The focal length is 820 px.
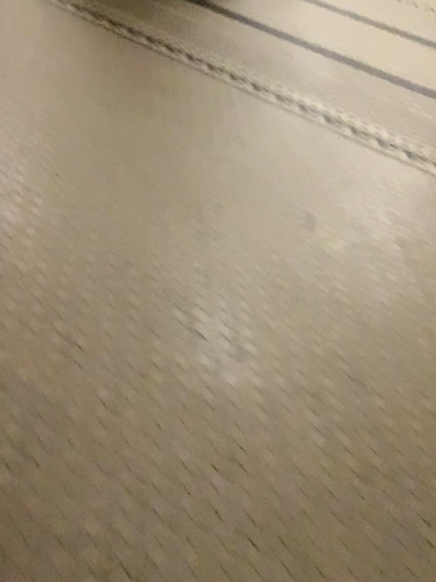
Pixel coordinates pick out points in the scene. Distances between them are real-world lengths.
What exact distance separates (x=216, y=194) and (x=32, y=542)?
132cm

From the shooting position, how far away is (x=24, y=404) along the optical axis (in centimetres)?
167

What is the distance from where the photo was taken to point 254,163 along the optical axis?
2699mm

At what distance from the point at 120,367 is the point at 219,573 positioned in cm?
54

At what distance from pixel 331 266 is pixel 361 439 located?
0.64m

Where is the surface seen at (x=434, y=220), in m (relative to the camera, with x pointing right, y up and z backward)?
(0.69, 0.22, -2.57)

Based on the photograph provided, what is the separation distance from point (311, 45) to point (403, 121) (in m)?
0.92

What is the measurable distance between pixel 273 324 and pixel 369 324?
0.25 m

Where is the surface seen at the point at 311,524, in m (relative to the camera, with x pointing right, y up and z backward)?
(0.17, -0.42, -1.53)

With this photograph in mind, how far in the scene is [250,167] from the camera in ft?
8.77

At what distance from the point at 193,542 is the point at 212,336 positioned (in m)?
0.57

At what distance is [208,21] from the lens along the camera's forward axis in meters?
4.04

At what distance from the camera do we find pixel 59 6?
382 centimetres

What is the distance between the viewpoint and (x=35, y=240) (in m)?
2.16

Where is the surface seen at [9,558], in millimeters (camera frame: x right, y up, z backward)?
(-337, -430, -1385)

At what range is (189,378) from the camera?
5.91ft

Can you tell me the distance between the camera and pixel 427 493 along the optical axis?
1630 mm

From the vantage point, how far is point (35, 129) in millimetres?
2685
